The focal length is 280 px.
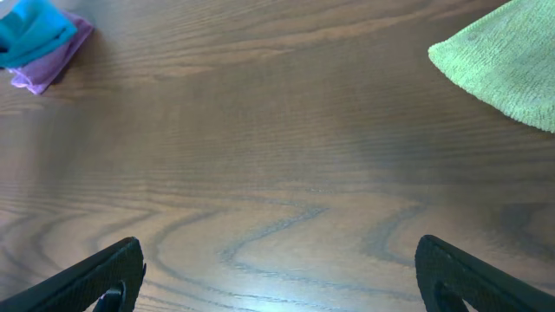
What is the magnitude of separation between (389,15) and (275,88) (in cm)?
14.1

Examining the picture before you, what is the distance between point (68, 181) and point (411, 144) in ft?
1.463

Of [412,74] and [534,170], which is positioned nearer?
[534,170]

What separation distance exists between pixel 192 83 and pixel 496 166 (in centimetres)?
33.4

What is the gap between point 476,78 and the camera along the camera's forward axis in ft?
0.755

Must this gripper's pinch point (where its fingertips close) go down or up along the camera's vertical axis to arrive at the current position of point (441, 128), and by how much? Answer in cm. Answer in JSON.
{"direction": "up", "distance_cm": 5.7}

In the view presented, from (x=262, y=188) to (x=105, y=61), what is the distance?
1.176ft

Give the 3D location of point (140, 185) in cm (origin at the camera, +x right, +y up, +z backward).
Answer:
(-16.6, -3.8, -34.7)

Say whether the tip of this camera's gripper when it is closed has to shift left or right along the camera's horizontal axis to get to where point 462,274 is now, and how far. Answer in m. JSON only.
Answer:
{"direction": "right", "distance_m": 0.047}

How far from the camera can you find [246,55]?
0.346 meters

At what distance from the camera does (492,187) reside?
0.711ft

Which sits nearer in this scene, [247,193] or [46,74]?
[247,193]

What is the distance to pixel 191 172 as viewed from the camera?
325 millimetres

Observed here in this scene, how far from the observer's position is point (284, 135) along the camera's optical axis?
0.295m

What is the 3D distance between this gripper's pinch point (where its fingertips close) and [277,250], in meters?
0.177

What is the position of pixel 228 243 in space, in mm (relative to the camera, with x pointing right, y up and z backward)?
(-47, -90, -283)

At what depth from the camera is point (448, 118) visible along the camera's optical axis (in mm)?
242

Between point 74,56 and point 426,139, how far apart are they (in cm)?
56.4

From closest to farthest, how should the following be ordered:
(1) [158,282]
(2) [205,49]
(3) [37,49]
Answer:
(1) [158,282], (2) [205,49], (3) [37,49]

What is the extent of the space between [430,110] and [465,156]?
0.049 metres

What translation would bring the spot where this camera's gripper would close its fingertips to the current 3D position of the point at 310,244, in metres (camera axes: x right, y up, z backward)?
(0.033, -0.046, -0.159)

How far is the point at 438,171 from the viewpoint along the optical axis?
23.3 centimetres

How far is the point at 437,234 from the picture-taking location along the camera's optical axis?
22.1 cm

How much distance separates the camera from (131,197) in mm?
347

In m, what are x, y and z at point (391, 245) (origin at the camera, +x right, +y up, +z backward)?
(0.096, -0.075, -0.230)

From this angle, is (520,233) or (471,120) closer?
(520,233)

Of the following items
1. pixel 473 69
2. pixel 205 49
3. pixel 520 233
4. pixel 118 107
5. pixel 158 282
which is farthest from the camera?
pixel 118 107
